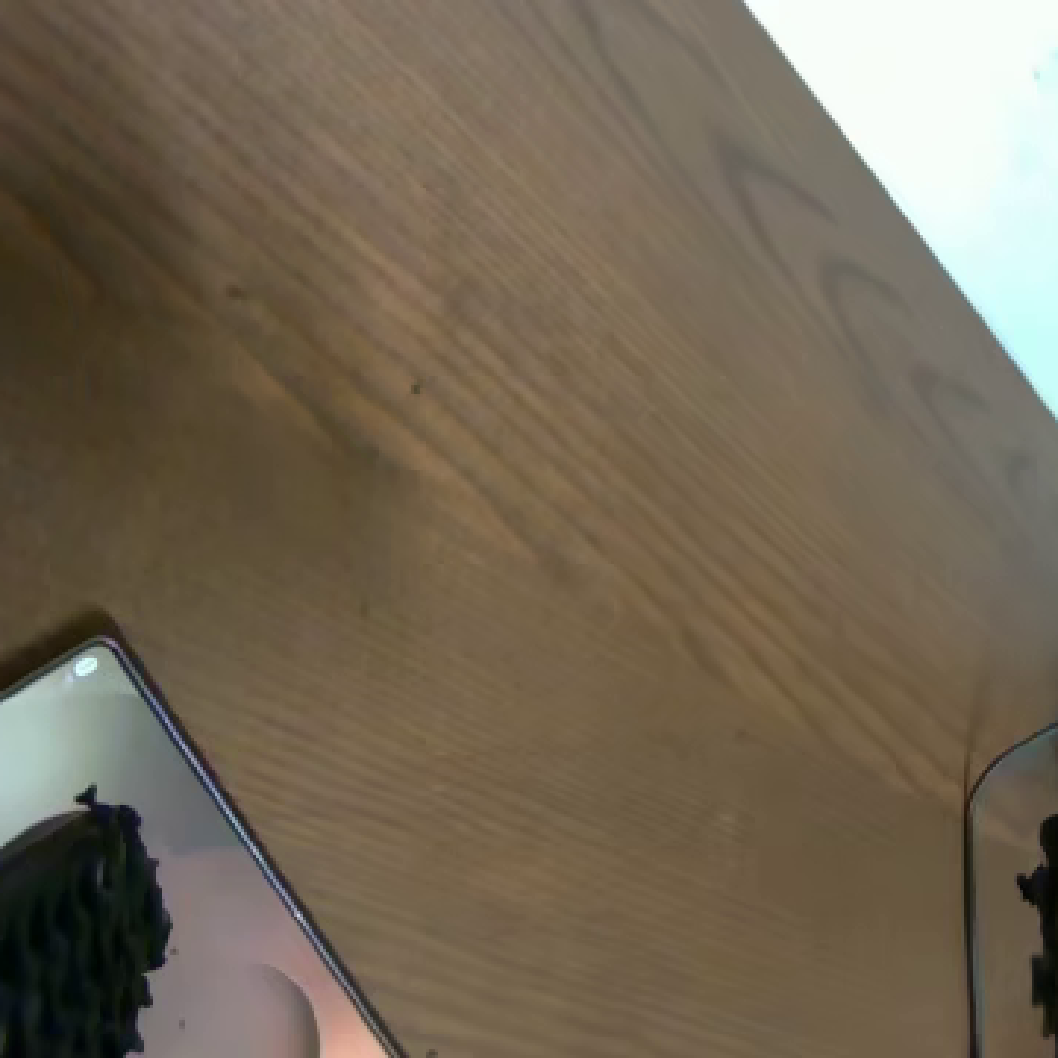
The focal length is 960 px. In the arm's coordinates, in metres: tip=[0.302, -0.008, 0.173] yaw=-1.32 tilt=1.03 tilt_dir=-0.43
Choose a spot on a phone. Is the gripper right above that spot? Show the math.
Phone: pixel (251, 985)
Spot straight below the gripper: (33, 821)
Gap right in the picture ≈ 0.057 m
Gap up in the picture ≈ -0.041 m
Picture right, in the arm's axes = (cos(yaw), sin(yaw)) = (cos(-1.32), sin(-1.32)) = (0.248, -0.969)
Picture up, in the arm's axes = (-sin(yaw), cos(yaw)) = (0.969, 0.248)
Move = gap right * picture right + gap up * picture up = 0.057 * (0.248, -0.969) + (-0.041) * (0.969, 0.248) = (-0.026, -0.065) m
Target = tip + move = (0.302, -0.008) + (-0.026, -0.065) = (0.276, -0.073) m
Length of the move = sqrt((-0.026)^2 + (-0.065)^2) = 0.070 m
Lined up (within 0.02 m)? 0.070 >= 0.02, so no
